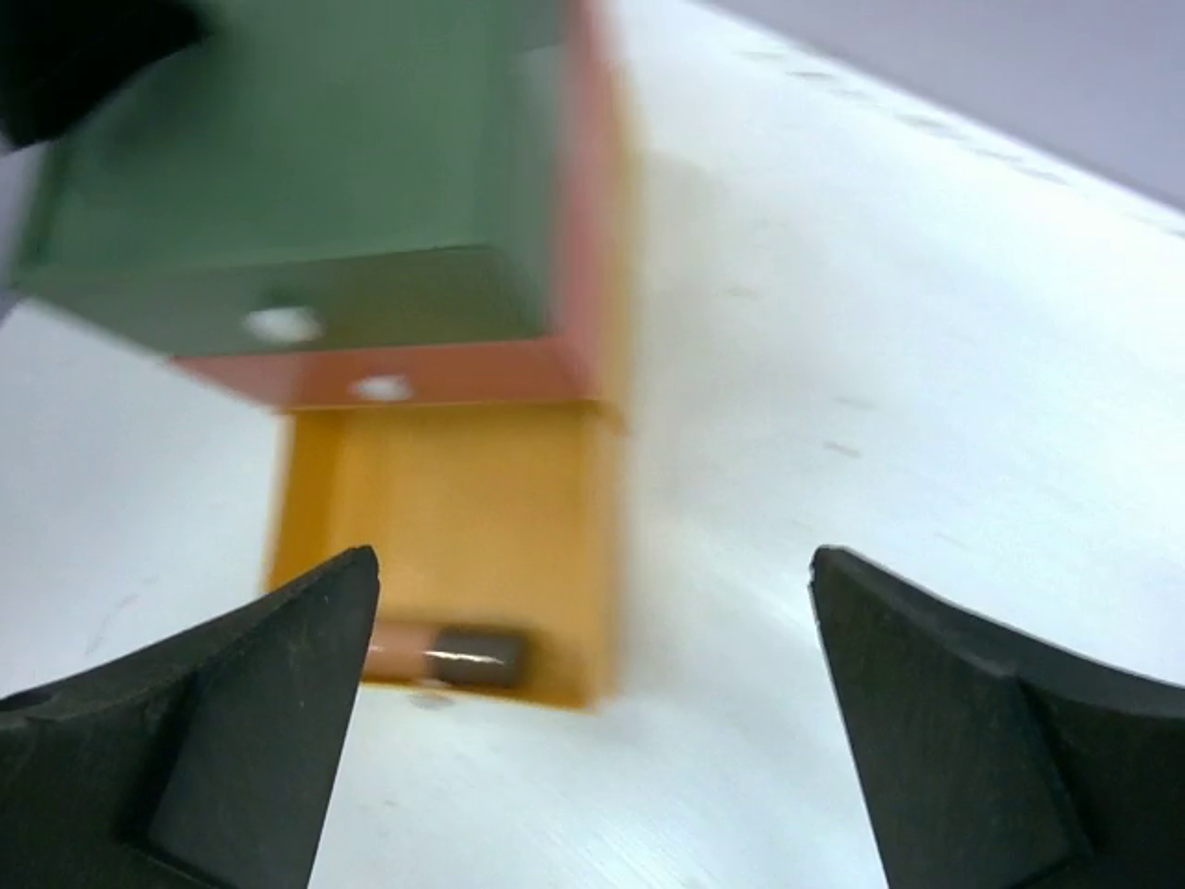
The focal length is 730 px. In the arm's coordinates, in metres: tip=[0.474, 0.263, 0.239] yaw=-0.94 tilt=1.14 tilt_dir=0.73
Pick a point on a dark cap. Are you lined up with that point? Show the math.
Dark cap: pixel (445, 654)
Where the gripper would land if it went straight down: (700, 626)
Gap right in the image ≈ -0.137 m
Gap up in the image ≈ -0.013 m
Image right, in the arm's axes = (cos(yaw), sin(yaw)) = (cos(-0.94), sin(-0.94)) = (0.590, -0.808)
Image up, in the arm's axes = (-sin(yaw), cos(yaw)) = (0.808, 0.590)
Move = gap right × image right + gap up × image up = -0.137 × (0.590, -0.808) + (-0.013) × (0.808, 0.590) = (-0.091, 0.103) m
Goal = tip + move = (0.474, 0.263) + (-0.091, 0.103) = (0.383, 0.366) m
Length of the move = √((-0.091)² + 0.103²) = 0.137 m
Lined up (within 0.02 m)? 0.137 ≥ 0.02, so no
